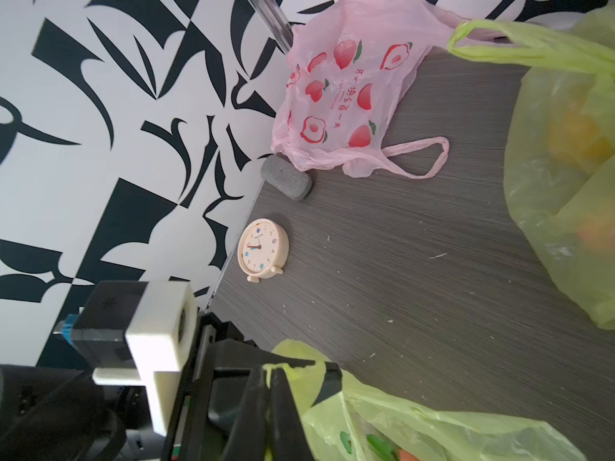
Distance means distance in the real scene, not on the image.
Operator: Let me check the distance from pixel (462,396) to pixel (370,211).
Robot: 0.276 meters
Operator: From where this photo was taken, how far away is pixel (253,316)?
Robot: 0.556 meters
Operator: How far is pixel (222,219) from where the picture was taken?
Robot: 0.675 meters
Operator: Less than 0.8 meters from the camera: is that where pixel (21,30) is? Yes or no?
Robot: yes
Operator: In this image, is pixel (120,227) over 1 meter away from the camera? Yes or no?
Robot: no
